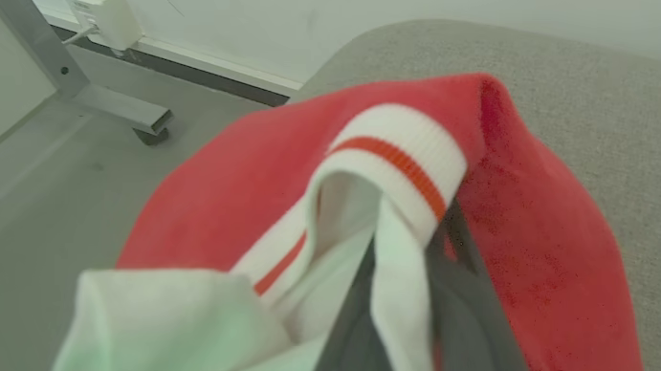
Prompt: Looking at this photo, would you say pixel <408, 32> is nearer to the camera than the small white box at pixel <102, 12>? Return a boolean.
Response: True

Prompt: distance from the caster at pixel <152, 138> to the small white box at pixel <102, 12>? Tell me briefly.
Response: About 21.8cm, straight-line.

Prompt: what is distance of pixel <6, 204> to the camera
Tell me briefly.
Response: That's 89.8cm.

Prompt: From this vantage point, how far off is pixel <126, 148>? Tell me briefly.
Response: 93.1cm from the camera.

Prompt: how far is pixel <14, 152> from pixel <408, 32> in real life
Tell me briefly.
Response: Best guess: 81.4cm.

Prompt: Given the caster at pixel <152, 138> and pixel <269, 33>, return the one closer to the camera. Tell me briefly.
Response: Pixel <269, 33> is nearer.

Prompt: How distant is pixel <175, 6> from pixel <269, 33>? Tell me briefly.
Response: I'd say 17.0cm.

